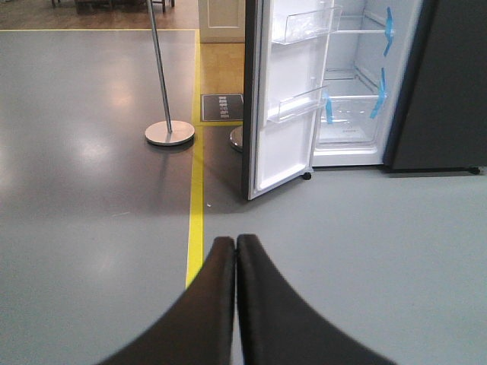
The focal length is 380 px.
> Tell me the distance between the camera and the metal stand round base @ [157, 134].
205.9 cm
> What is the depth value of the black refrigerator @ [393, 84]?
161.2 cm
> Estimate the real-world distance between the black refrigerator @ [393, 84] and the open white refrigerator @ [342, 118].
25.2 cm
